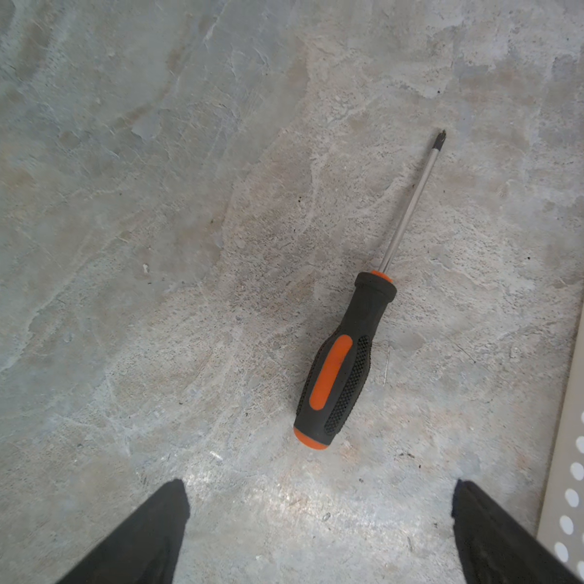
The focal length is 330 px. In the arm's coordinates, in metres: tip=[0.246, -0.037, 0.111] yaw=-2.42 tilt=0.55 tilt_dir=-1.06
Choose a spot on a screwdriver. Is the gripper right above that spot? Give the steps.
Screwdriver: pixel (339, 370)
Spot straight below the gripper: (308, 410)
Error right in the image ≈ 0.015 m
Error up in the image ≈ 0.020 m
Image right, in the arm's axes = (cos(yaw), sin(yaw)) = (cos(-2.42), sin(-2.42)) = (-0.751, -0.661)
Image up, in the arm's axes = (-sin(yaw), cos(yaw)) = (0.661, -0.751)
Move = error right × image right + error up × image up = 0.015 × (-0.751, -0.661) + 0.020 × (0.661, -0.751) = (0.002, -0.025) m
Goal = tip + move = (0.246, -0.037) + (0.002, -0.025) = (0.248, -0.062) m
Distance to move = √(0.002² + (-0.025)²) = 0.025 m
Lined up (within 0.02 m)? 0.025 ≥ 0.02, so no
